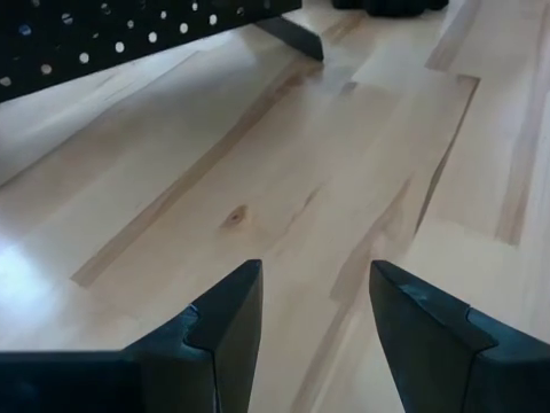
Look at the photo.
1. Work out how far the spot at x=444, y=345 is from the camera's viewpoint.
About 6.6 centimetres
2. Who is nearer to the camera, the spot at x=433, y=77 or the spot at x=432, y=396?
The spot at x=432, y=396
3. Please estimate how far the spot at x=256, y=215 lies from the spot at x=433, y=77.
About 18.6 centimetres
